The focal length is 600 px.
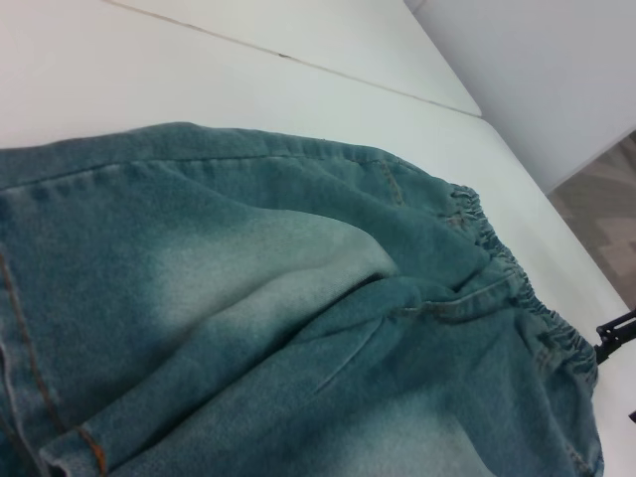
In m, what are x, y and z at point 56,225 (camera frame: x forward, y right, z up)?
(0.276, -0.115, 0.008)

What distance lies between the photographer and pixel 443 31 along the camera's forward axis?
100.7 cm

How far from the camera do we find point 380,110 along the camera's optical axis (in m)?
0.641

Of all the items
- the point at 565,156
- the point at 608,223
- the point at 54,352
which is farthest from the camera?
the point at 608,223

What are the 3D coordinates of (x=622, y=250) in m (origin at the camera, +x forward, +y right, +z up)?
(3.271, 1.664, -0.050)

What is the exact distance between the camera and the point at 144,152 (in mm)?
337

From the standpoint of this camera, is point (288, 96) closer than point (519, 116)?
Yes

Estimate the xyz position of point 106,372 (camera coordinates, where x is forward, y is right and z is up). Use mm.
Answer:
(252, -85, -54)

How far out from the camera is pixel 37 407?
0.227m

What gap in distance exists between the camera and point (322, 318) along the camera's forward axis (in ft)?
1.067

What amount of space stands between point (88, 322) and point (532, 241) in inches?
22.47

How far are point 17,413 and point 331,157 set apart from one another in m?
0.309

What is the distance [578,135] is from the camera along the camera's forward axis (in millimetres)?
897

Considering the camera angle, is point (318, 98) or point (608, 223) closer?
point (318, 98)

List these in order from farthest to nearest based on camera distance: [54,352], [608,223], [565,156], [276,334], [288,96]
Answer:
[608,223], [565,156], [288,96], [276,334], [54,352]

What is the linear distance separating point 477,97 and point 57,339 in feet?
2.834

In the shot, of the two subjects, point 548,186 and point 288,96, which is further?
point 548,186

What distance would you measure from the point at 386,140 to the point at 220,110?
222mm

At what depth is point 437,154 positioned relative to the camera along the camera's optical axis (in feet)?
2.231

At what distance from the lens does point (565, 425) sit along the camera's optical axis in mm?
478

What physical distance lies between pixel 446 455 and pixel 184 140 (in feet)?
0.800

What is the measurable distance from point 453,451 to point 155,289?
0.677 feet

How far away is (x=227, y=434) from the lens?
243mm
